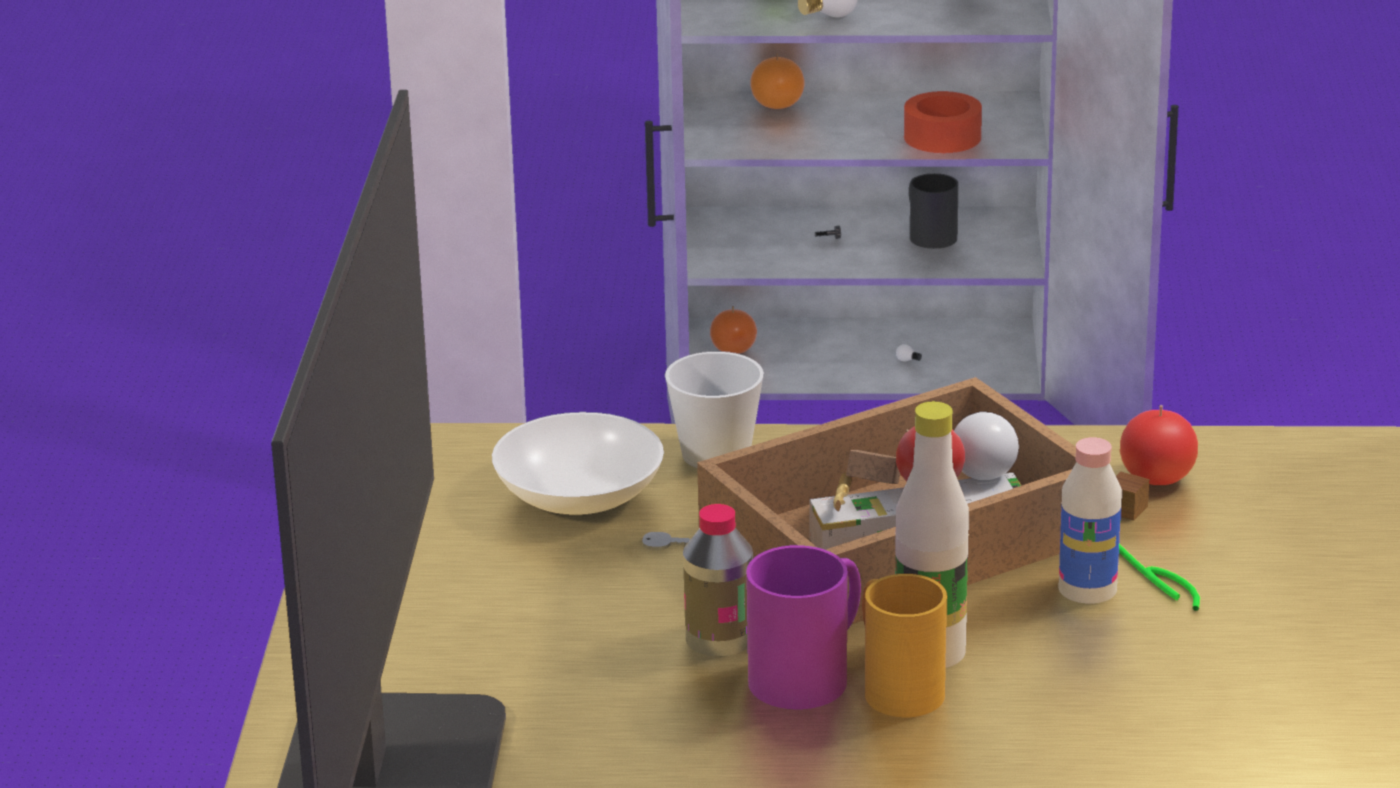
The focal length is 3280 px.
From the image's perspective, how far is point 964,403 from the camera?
9.959 ft

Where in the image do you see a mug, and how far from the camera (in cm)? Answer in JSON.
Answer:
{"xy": [904, 644], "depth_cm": 265.2}

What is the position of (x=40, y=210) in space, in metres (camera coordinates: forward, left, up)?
(5.420, 1.091, 0.303)

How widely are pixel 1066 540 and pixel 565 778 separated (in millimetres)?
501

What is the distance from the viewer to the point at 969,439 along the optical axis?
290.7cm

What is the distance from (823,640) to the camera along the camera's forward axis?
267.3cm

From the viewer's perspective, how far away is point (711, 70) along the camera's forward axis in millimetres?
4809

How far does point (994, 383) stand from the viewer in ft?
15.736

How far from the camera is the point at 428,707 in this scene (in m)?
2.694

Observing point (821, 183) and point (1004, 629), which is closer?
point (1004, 629)

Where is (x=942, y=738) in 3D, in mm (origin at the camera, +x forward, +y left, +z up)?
(2657, -197, -279)

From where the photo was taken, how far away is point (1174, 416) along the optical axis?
9.820 ft

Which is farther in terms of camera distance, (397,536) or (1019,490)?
(1019,490)

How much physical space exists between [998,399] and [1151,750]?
1.553 ft

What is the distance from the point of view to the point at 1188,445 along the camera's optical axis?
298.0cm

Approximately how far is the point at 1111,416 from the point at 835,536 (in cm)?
176.8

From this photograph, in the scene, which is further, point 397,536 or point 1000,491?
point 1000,491

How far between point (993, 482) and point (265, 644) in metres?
1.556

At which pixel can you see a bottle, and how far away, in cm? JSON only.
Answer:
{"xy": [1090, 525], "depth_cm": 279.7}
